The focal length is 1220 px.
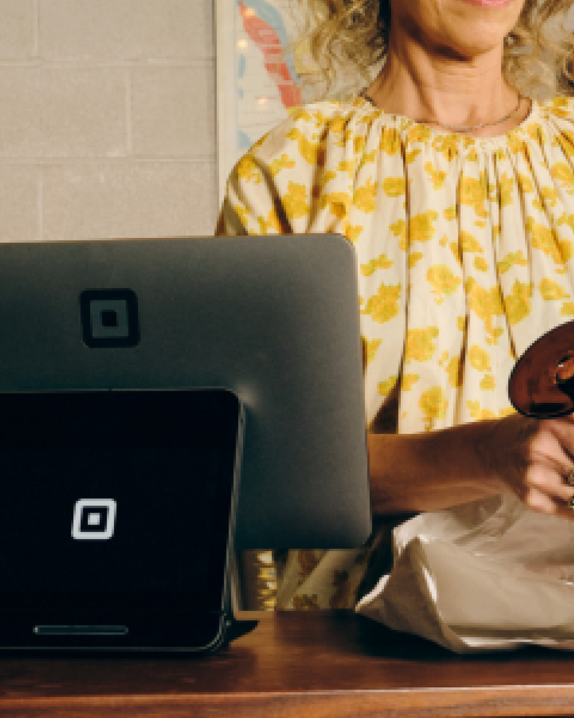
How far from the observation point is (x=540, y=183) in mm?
1354

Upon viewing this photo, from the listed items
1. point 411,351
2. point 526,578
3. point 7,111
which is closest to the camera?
point 526,578

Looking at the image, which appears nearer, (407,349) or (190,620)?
(190,620)

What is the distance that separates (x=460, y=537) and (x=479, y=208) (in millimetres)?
462

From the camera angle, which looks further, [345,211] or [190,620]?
[345,211]

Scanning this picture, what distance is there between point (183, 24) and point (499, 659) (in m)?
2.13

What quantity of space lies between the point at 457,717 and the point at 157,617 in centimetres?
24

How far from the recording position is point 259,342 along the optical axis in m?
0.85

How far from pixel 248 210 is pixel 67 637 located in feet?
2.04

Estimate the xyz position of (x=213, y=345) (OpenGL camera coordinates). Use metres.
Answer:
(-0.05, 0.01, -0.86)

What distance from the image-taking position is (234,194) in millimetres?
1352

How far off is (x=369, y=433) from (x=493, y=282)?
0.77 ft

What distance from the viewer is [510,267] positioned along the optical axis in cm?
132

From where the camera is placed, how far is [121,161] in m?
2.66

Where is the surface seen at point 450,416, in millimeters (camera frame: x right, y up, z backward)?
(168, -59, -1259)

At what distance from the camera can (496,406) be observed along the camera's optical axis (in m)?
1.27

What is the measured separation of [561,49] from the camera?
1.62 meters

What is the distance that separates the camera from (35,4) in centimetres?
265

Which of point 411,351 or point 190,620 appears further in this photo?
point 411,351

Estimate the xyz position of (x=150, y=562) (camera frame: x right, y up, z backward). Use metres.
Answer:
(-0.09, -0.14, -0.84)

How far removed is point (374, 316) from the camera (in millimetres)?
1292

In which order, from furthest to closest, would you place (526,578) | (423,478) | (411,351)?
1. (411,351)
2. (423,478)
3. (526,578)

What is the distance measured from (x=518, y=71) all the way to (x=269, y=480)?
0.92 meters
